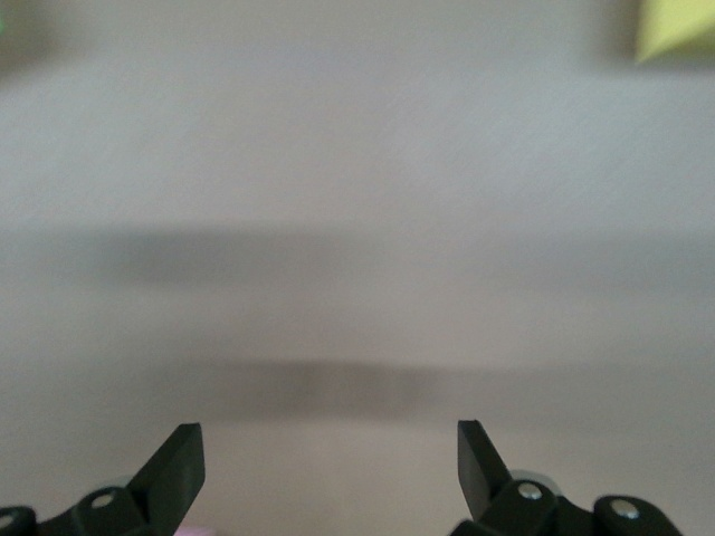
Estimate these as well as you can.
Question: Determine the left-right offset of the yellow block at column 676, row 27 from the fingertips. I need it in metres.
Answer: 0.151 metres to the right

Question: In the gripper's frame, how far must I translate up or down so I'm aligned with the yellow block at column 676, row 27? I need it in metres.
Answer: 0.163 metres up

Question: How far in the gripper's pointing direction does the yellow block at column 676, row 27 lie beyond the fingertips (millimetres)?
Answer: 44 millimetres

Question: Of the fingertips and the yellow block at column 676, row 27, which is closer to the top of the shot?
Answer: the yellow block at column 676, row 27

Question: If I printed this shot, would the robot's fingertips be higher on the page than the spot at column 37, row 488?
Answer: yes

